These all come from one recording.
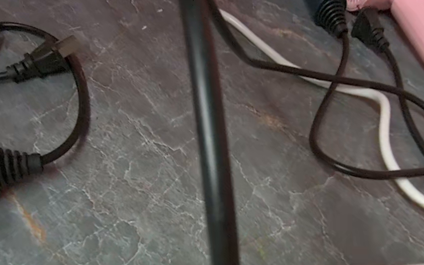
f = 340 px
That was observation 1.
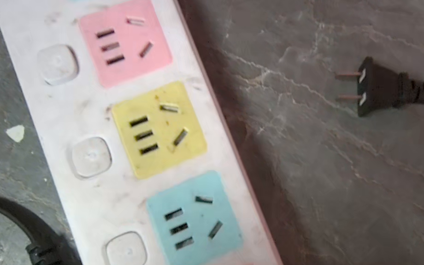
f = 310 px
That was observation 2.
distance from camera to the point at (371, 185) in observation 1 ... 22.5 cm
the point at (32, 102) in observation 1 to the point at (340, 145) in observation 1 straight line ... 22.4 cm
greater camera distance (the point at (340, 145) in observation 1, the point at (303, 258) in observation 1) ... the point at (340, 145) in observation 1
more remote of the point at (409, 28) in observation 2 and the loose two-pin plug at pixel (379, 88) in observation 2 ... the point at (409, 28) in observation 2
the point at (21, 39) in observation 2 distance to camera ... 16.0 cm
